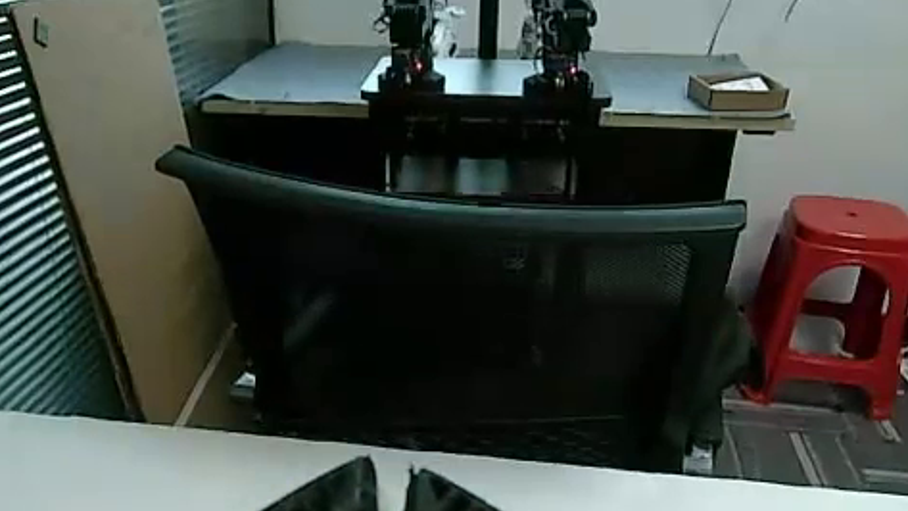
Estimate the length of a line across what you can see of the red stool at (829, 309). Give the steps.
Physical size ≈ 44.0 cm
Endpoints: (818, 380), (847, 198)
Apparent size = √((847 - 818)² + (380 - 198)²) = 184 px
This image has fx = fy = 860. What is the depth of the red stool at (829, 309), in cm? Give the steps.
Distance from the camera = focal length × physical size / apparent size = 860 × 44.0 / 184 = 205.7 cm
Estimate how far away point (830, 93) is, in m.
2.117
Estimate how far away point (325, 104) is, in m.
1.767
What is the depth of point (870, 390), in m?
2.090
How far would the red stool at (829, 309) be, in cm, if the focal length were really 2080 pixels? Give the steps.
Distance from the camera = focal length × physical size / apparent size = 2080 × 44.0 / 184 = 497.4 cm
